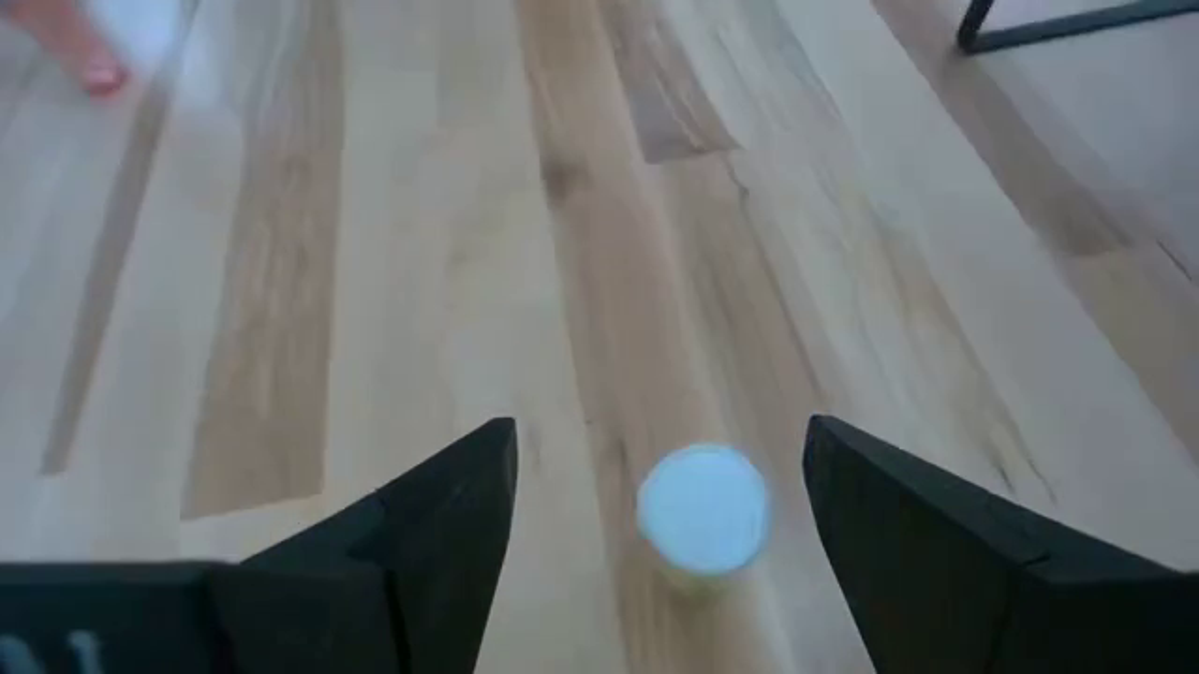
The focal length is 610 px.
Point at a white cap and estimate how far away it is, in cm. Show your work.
Pixel: (701, 495)
Opposite edges: (659, 463), (753, 557)
Span in the image = sqrt((753 - 659)^2 + (557 - 463)^2) = 133 px
Real span: about 2.6 cm
Distance from the camera = focal length * real span / span in the image = 610 * 2.6 / 133 = 11.9 cm
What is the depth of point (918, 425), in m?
0.19
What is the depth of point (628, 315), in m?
0.22
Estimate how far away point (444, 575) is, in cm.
7.1
